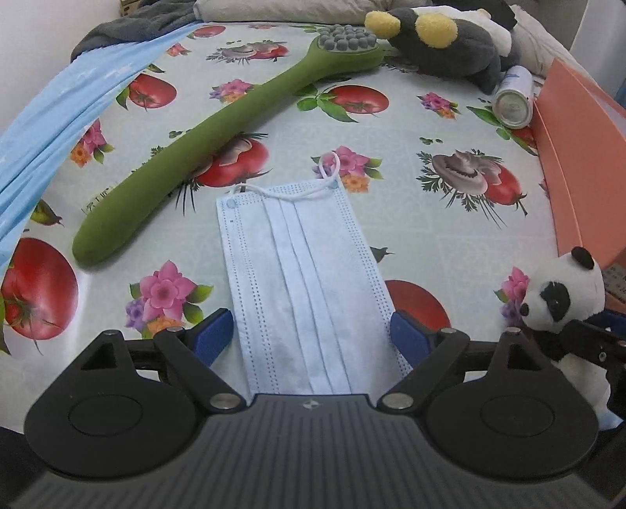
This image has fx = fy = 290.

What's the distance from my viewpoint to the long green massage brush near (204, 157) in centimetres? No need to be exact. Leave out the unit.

22

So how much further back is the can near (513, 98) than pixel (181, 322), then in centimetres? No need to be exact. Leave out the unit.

12

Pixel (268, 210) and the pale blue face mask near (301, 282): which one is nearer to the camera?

pale blue face mask near (301, 282)

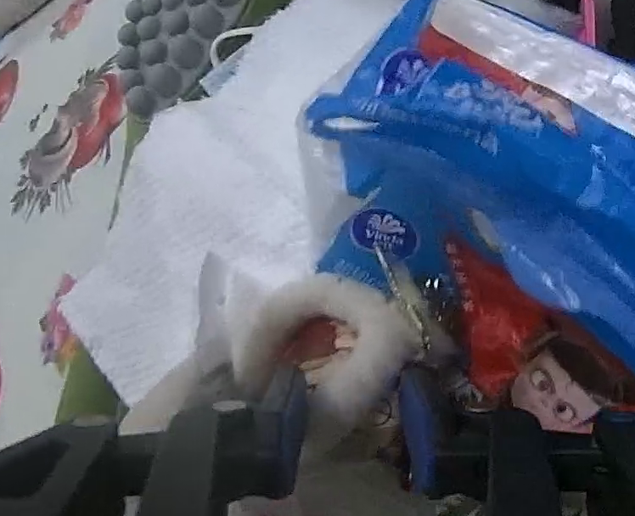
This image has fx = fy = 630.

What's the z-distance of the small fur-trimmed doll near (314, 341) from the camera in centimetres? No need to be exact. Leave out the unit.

16

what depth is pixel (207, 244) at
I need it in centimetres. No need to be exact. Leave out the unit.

23

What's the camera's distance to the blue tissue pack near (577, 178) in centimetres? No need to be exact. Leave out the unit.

11

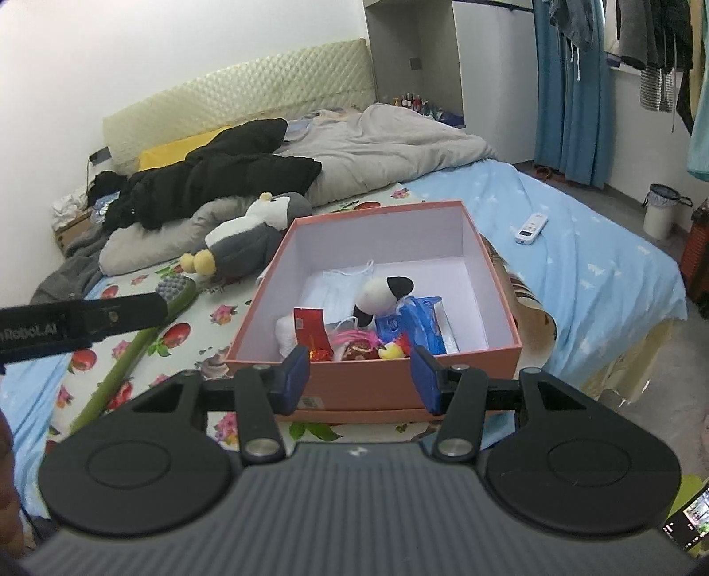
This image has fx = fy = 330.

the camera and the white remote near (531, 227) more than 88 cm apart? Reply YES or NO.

NO

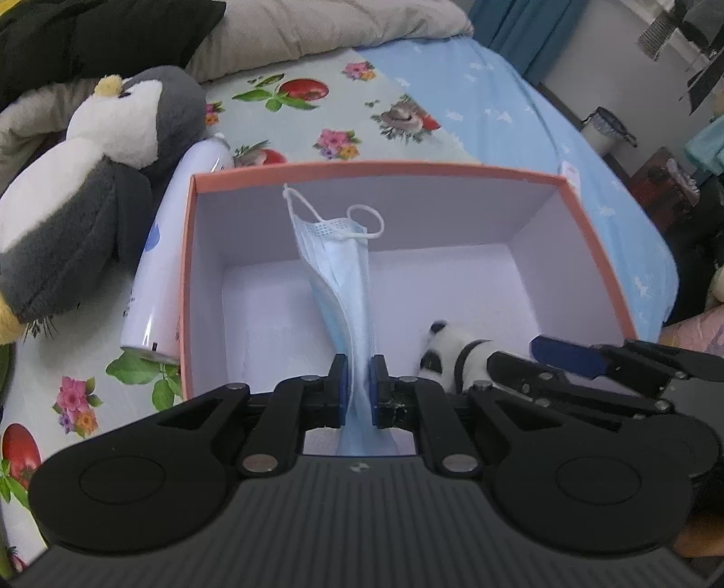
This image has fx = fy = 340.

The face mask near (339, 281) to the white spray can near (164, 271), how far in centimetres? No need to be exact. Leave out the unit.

15

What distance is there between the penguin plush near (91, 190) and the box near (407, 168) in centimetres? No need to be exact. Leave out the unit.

25

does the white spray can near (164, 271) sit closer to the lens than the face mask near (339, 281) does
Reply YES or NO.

NO

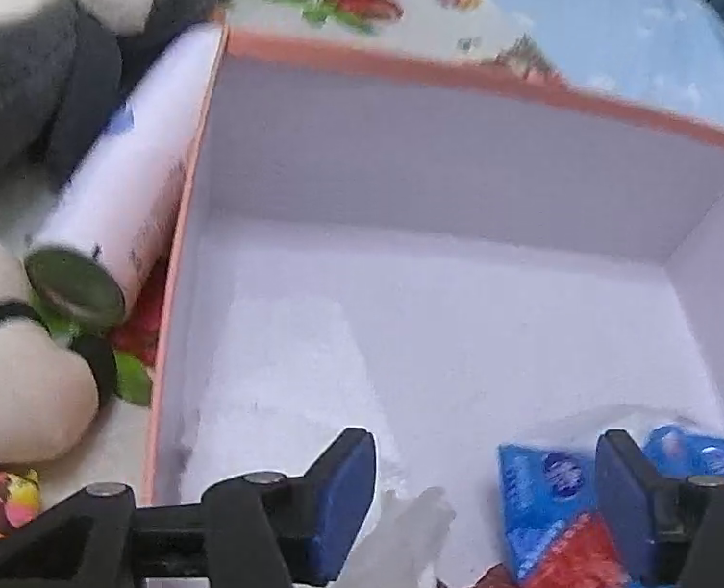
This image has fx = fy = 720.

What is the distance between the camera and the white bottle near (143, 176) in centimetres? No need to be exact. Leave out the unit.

34

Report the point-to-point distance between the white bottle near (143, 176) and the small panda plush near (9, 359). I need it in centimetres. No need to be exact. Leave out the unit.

12

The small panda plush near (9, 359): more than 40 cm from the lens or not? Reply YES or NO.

NO

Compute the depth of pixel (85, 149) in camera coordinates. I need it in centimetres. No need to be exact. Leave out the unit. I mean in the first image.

19

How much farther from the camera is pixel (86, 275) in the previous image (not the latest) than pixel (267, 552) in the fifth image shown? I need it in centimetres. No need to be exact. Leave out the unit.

12

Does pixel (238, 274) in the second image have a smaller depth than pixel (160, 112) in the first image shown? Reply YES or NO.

YES

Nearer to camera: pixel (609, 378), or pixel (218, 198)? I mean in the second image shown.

pixel (609, 378)

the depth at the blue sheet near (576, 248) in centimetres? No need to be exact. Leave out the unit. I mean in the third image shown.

57

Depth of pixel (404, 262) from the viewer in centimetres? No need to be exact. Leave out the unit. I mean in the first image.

19

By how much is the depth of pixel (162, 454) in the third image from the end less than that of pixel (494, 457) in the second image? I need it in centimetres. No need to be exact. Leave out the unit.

3

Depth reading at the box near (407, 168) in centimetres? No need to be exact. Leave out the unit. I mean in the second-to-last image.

22

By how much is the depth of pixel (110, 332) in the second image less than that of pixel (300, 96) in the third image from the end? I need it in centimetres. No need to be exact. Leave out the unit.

160

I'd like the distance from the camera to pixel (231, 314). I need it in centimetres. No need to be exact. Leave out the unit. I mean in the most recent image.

36

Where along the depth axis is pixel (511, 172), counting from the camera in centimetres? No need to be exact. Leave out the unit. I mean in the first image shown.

25

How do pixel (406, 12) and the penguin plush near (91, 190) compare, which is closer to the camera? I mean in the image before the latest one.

penguin plush near (91, 190)

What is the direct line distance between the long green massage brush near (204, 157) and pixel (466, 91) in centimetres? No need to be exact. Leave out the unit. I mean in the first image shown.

38

